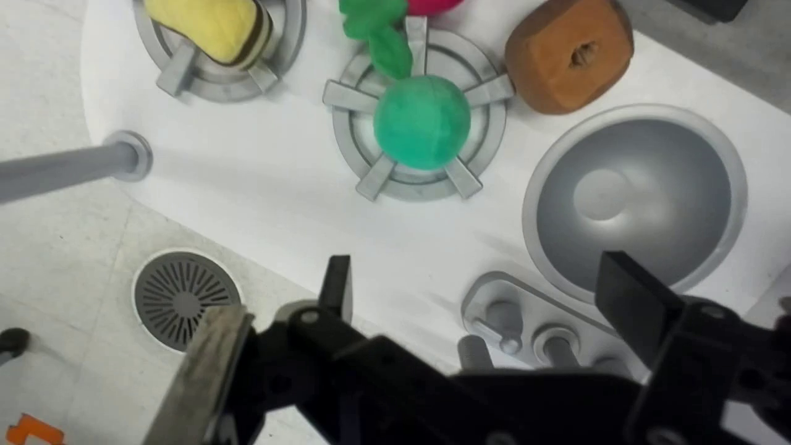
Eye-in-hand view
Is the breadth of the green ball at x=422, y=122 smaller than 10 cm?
Yes.
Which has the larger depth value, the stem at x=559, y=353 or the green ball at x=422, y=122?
The stem.
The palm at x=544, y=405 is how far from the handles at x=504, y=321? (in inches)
11 in.
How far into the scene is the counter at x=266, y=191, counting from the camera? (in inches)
16 in.
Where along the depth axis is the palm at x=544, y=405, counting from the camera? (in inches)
3 in.
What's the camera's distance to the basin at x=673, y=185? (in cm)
37 cm.
